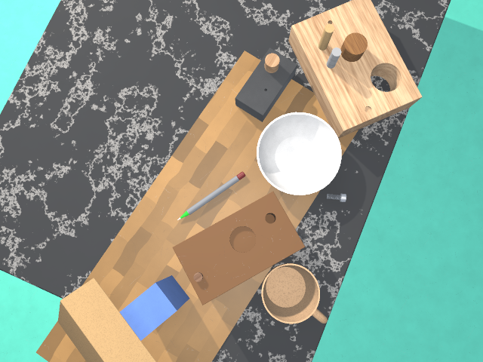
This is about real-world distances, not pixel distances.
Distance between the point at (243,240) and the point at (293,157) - 163 mm
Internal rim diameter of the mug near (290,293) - 71 mm
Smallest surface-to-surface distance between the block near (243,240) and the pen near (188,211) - 35 mm
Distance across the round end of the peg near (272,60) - 21 mm
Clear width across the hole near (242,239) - 34 mm
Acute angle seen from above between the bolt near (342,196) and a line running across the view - 7°
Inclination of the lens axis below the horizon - 81°
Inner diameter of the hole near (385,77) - 45 mm
